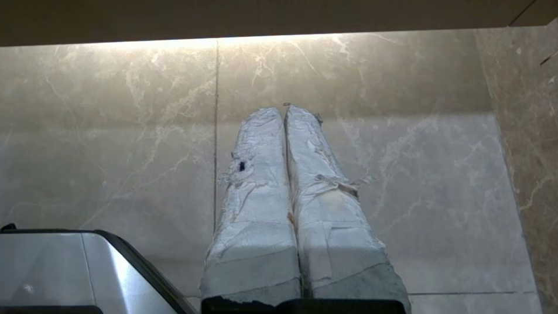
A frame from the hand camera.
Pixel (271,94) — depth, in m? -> 0.825 meters
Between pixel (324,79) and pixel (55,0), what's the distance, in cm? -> 53.8 centimeters
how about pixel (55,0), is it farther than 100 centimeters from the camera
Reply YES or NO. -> NO
